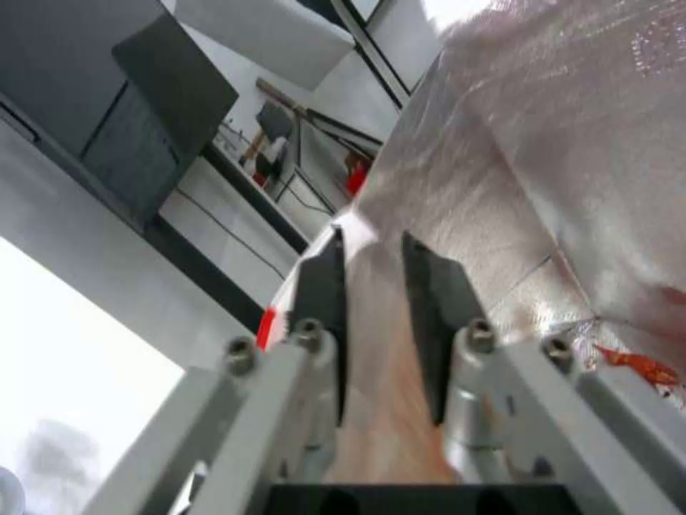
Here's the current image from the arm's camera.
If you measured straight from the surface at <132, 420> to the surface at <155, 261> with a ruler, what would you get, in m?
0.274 m
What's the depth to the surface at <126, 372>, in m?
0.717 m
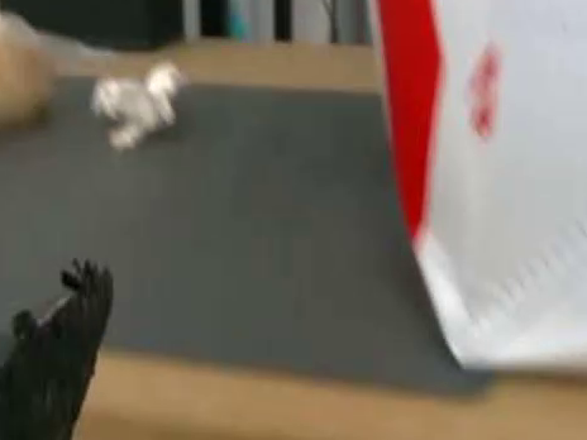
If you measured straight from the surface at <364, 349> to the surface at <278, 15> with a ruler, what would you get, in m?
1.402 m
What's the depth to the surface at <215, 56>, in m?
0.744 m
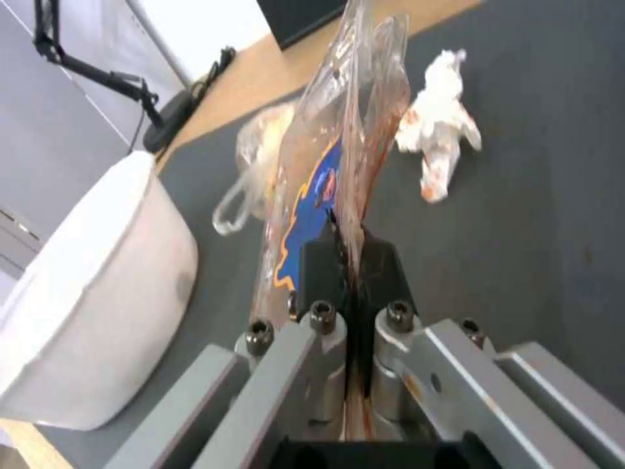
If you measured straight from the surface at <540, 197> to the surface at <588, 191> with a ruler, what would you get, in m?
0.021 m
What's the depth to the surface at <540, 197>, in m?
0.175 m
